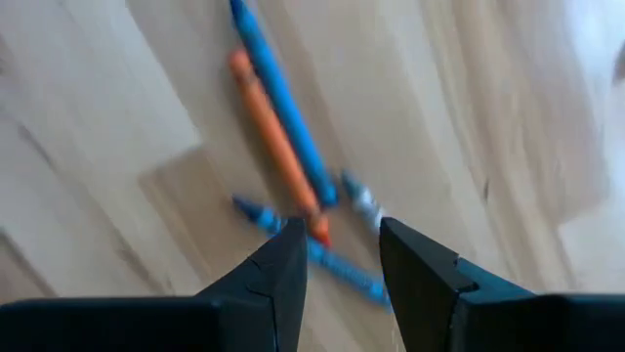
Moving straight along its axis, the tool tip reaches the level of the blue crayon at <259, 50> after 34 mm.
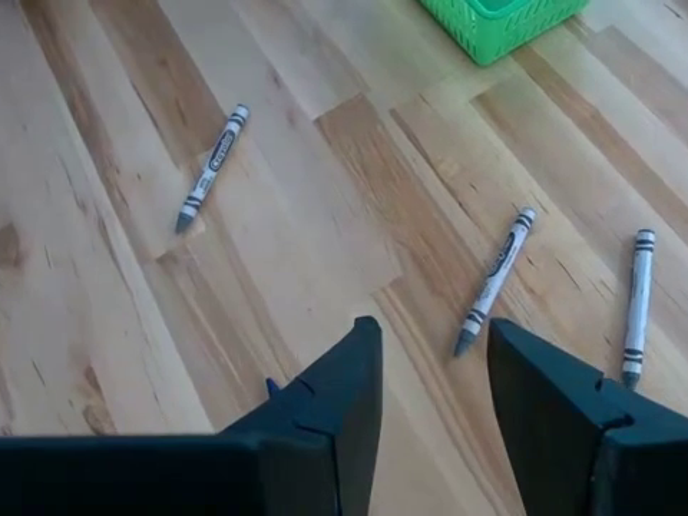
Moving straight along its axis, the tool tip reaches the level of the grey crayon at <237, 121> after 212 mm.
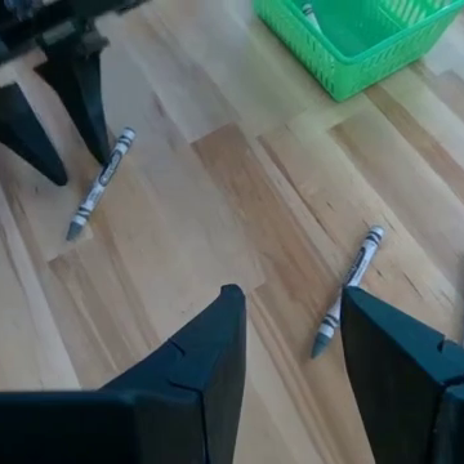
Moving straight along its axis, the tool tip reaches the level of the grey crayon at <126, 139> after 215 mm.
